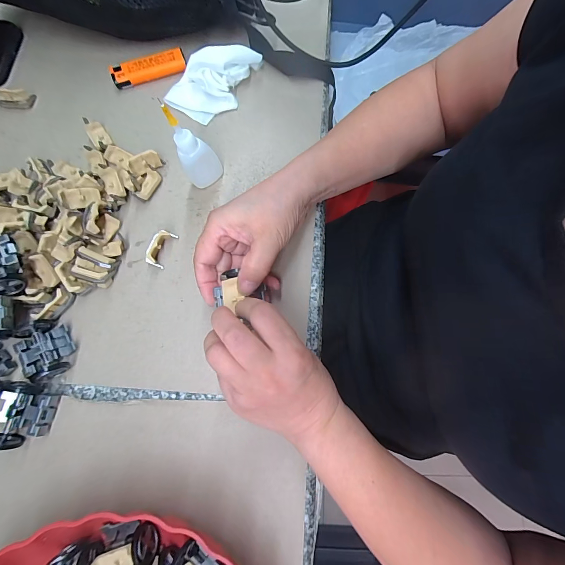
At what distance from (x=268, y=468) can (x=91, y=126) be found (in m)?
0.379

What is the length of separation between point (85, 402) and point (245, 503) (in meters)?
0.163

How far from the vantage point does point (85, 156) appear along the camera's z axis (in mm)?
334

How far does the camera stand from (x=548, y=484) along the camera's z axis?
0.137 metres

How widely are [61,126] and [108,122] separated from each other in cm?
5.2

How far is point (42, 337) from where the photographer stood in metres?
0.293

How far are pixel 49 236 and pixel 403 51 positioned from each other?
2.476 ft

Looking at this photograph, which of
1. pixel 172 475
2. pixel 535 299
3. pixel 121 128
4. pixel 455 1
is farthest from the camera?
pixel 455 1

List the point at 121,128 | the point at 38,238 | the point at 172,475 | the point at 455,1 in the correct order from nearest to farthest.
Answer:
the point at 172,475, the point at 38,238, the point at 121,128, the point at 455,1

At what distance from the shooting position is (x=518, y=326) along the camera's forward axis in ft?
0.506

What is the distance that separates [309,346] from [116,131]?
1.020 feet

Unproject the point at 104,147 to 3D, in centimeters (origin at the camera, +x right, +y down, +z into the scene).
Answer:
(-17.8, -13.8, 32.2)

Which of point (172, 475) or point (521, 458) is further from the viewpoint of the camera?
point (172, 475)

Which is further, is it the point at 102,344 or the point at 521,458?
the point at 102,344

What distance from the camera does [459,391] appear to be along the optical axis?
19.1 centimetres

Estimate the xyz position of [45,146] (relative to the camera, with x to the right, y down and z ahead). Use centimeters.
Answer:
(-25.3, -14.8, 34.8)

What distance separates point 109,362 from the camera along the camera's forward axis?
29.4 cm

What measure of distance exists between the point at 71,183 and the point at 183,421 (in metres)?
0.254

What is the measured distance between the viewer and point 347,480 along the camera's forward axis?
8.84 inches

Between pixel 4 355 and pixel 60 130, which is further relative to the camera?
pixel 60 130

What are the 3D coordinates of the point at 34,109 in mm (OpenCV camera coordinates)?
(-270, -192, 355)

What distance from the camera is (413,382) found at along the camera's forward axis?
24.8cm

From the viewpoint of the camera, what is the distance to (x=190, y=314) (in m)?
0.299
